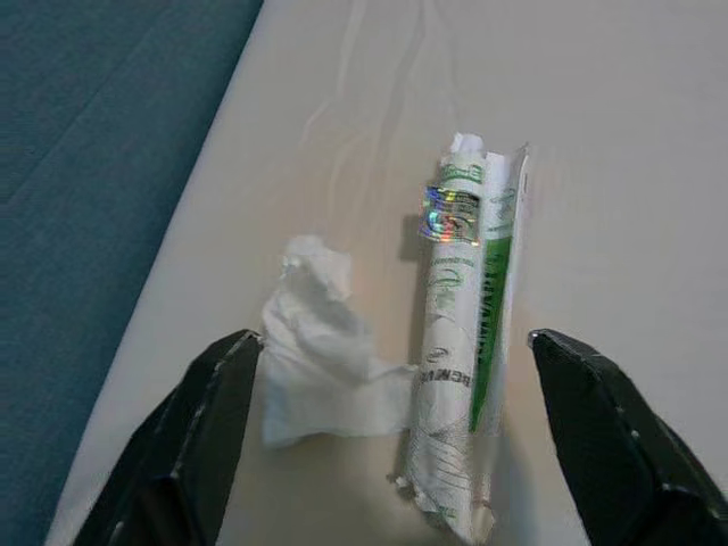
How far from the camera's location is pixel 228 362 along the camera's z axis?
3.53 inches

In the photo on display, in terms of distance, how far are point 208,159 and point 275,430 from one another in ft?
0.530

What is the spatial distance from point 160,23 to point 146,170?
7.8 centimetres

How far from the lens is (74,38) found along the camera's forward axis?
18.9 cm

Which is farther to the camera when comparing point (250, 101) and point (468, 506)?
point (250, 101)

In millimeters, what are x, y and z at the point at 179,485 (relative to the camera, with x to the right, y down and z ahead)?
(-27, 31, 66)

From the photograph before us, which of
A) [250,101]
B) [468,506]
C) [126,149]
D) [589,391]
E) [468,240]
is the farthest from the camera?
[250,101]

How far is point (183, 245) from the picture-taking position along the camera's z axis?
224 mm

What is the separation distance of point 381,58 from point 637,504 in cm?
24.7

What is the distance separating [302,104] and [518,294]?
16.7cm

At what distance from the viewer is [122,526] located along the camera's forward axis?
61 mm

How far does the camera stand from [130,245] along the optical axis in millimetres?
210

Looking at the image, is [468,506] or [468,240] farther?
[468,240]

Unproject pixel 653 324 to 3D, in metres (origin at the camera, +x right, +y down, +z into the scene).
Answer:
(0.088, 0.017, 0.142)

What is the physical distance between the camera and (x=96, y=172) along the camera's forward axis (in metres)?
0.196

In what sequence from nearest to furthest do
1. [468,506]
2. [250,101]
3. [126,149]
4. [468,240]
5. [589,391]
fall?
[589,391] → [468,506] → [468,240] → [126,149] → [250,101]

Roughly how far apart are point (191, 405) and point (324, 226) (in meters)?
0.139

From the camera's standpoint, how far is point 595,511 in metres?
0.080

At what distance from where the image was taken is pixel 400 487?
0.130 metres

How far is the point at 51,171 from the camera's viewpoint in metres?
0.178

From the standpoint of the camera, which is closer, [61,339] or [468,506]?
[468,506]

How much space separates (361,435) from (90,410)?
0.123 m

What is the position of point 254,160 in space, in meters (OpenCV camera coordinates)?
(-0.060, -0.058, 0.243)
